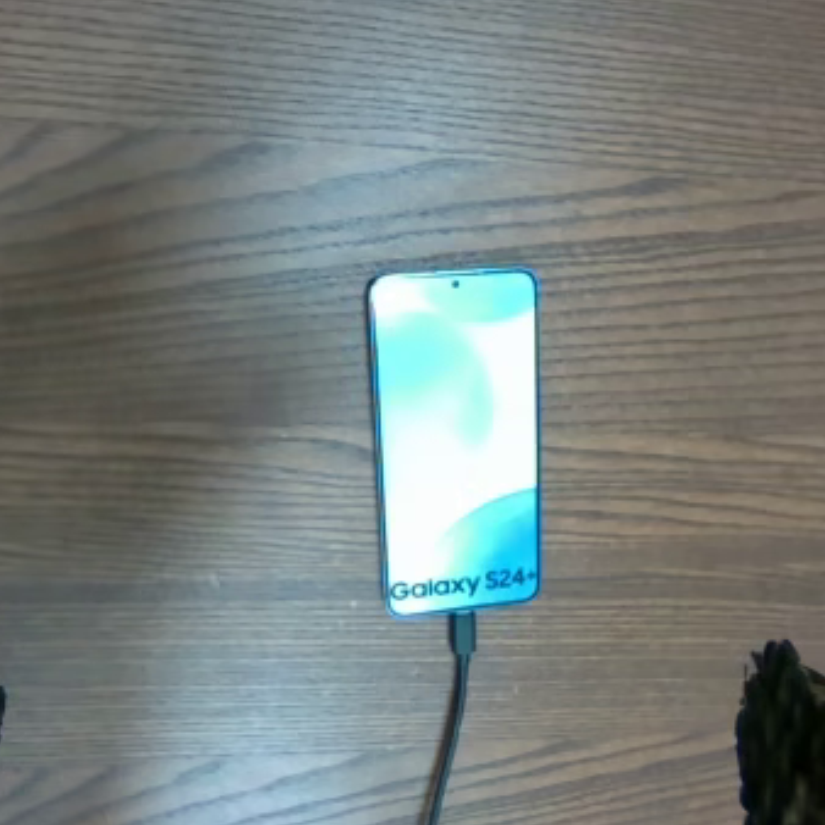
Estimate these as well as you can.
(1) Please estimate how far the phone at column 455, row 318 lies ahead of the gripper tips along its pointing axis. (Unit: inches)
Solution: It's 10.2 inches.
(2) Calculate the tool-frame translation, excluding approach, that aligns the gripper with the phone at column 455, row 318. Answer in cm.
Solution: Move the gripper 3.4 centimeters right and 4.2 centimeters down.
